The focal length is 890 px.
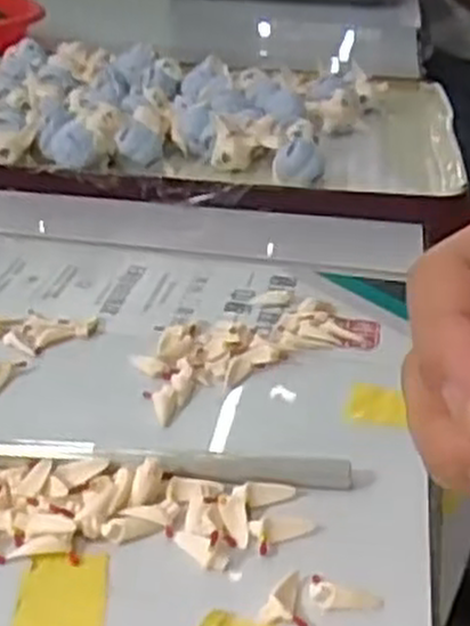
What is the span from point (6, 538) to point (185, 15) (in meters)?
0.912

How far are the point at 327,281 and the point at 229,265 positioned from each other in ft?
0.135

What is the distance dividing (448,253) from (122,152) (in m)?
0.271

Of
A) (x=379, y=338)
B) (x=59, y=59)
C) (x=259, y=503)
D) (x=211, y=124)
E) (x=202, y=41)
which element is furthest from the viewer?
(x=202, y=41)

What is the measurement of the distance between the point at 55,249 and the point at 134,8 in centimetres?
72.8

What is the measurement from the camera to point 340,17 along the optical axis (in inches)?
40.00

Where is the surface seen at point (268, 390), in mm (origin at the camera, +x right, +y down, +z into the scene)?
(11, 25, 284)

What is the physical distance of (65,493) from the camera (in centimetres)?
22.5

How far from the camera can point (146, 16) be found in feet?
3.411

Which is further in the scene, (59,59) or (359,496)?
(59,59)

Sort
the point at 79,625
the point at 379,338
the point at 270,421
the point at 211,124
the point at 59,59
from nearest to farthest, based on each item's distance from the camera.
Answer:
the point at 79,625 → the point at 270,421 → the point at 379,338 → the point at 211,124 → the point at 59,59

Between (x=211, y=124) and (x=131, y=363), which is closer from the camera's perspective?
(x=131, y=363)

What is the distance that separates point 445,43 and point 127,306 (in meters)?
1.102

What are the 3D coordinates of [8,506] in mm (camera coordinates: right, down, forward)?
(-57, 49, 222)

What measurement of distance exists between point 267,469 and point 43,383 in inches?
3.31

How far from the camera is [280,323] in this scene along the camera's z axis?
0.316 metres

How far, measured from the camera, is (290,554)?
21.5 centimetres

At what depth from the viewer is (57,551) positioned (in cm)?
21.1

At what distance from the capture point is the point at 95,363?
0.294 meters

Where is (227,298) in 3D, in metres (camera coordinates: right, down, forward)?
(-0.003, -0.005, 0.343)

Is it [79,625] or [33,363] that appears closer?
[79,625]

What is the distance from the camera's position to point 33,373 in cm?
28.7

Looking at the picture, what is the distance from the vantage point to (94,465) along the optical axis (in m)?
0.233
